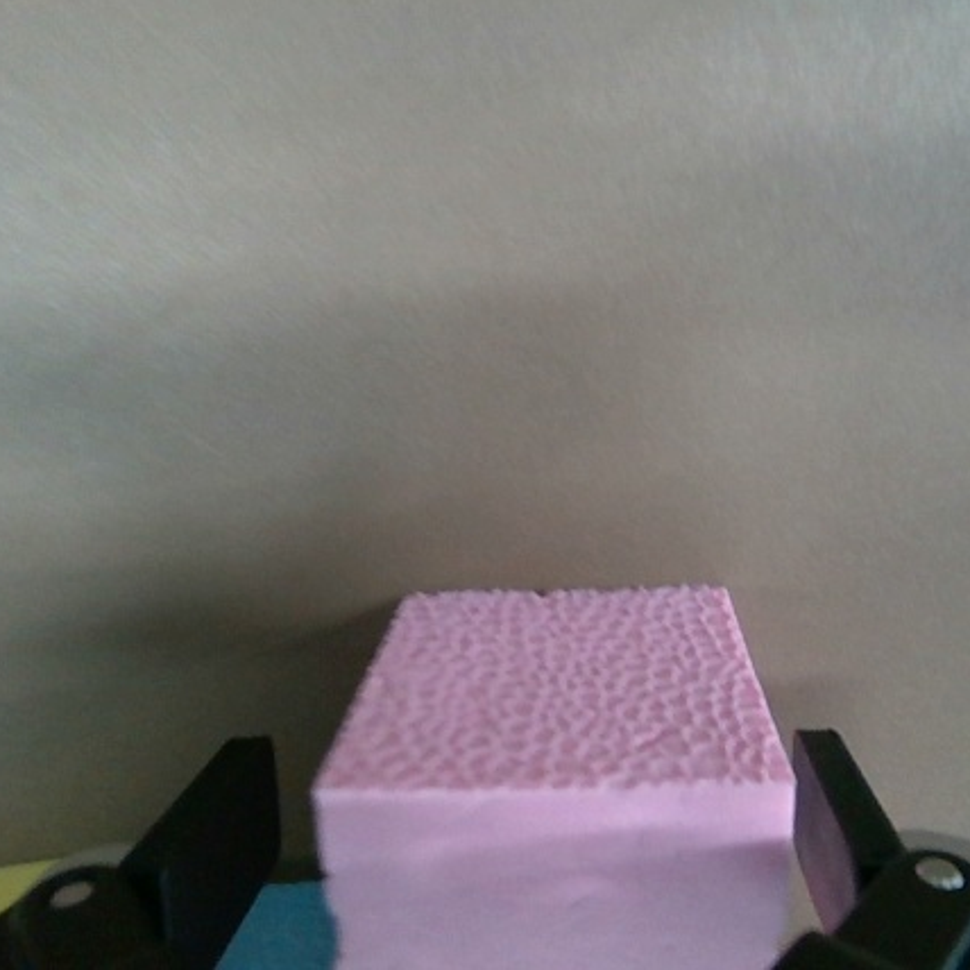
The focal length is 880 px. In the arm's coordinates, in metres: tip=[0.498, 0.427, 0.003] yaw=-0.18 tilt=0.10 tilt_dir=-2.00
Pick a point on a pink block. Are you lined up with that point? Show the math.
Pink block: at (556, 724)
Going straight down, the gripper lands at: (540, 722)
Gap right in the image ~ 0.006 m
Gap up in the image ~ 0.028 m
Image right, in the arm's axes = (cos(yaw), sin(yaw)) = (cos(-0.18), sin(-0.18)) = (0.984, -0.179)
Image up, in the arm's axes = (-sin(yaw), cos(yaw)) = (0.179, 0.984)
Move = gap right * image right + gap up * image up = 0.006 * (0.984, -0.179) + 0.028 * (0.179, 0.984) = (0.011, 0.026) m
New position = tip + move = (0.498, 0.427) + (0.011, 0.026) = (0.509, 0.453) m
Length of the move = sqrt(0.011**2 + 0.026**2) = 0.028 m
Lined up (within 0.02 m)? 0.028 >= 0.02, so no
